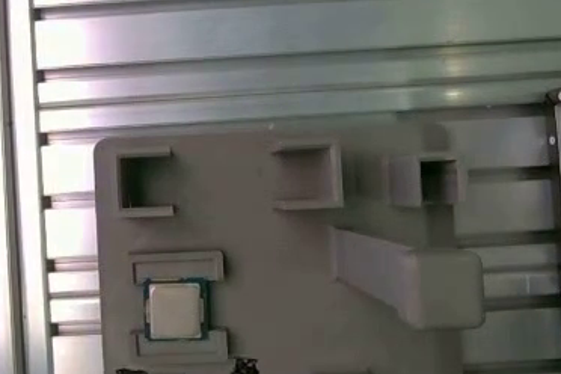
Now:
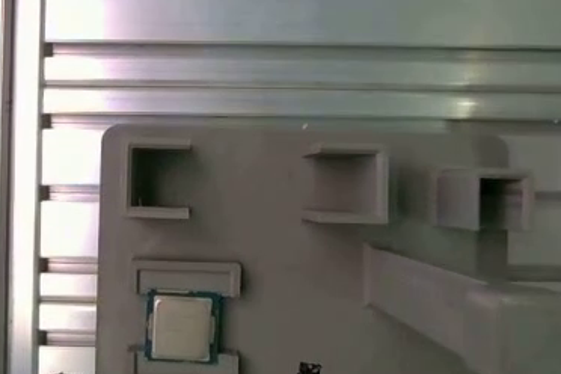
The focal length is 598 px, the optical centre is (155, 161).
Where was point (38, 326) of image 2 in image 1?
[50, 320]
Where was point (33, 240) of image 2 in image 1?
[40, 245]
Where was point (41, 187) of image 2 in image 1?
[43, 198]
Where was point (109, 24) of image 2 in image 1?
[93, 50]
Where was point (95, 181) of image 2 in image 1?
[90, 189]
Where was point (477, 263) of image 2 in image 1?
[428, 235]
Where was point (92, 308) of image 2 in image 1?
[96, 300]
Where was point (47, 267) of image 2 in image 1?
[54, 267]
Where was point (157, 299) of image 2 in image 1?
[152, 287]
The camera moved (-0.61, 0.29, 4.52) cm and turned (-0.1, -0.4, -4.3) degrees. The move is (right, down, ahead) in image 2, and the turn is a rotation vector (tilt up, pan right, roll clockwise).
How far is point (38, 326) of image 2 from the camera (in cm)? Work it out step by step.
Match in image 1: (50, 320)
Lens distortion: small
Without the rotation = (50, 320) rotated by (0.1, 0.4, 4.3) degrees = (43, 311)
Parallax in y = 311 - 326 = -15 px
Pixels from centre = 311 - 161 = 150 px
Depth = (focal length · move down - pixels from centre · move ahead) / parallax = (598 · 0.29 - 150 · 4.52) / (-15) = (173.42 - 678) / (-15) = -504.58 / (-15) = 33.6 cm
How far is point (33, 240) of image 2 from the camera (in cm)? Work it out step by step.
Match in image 1: (40, 245)
Lens distortion: small
Without the rotation = (40, 245) rotated by (0.1, 0.4, 4.3) degrees = (38, 235)
Parallax in x = 38 - 33 = 5 px, too small to triangulate
Depth ≈ 33.0 cm
